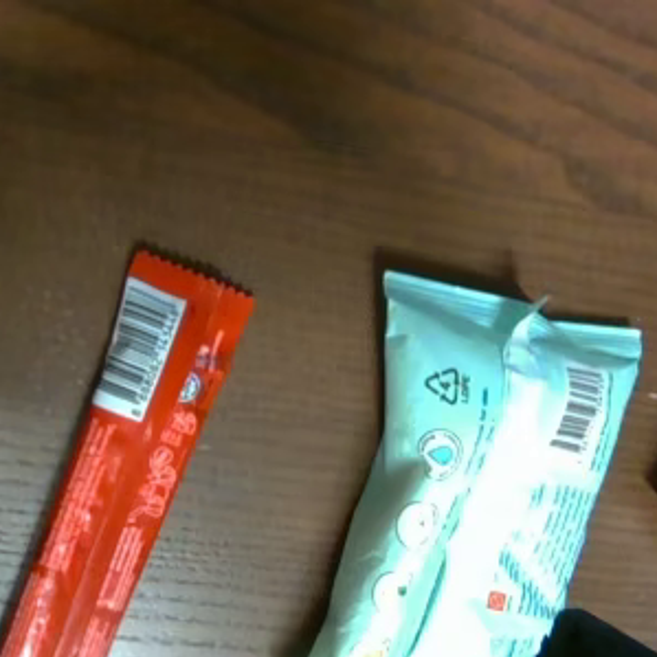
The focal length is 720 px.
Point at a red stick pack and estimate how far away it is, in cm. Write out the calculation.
Pixel: (124, 517)
Edge pixels: (50, 519), (149, 556)
Size in the image = sqrt((149 - 50)**2 + (556 - 519)**2) = 106 px
Actual size ~ 2.8 cm
Depth = focal length * actual size / size in the image = 720 * 2.8 / 106 = 19.0 cm
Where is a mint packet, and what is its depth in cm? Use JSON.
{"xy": [473, 528], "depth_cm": 19.1}
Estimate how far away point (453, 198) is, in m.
0.198
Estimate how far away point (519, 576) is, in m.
0.201
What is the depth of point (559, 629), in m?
0.092
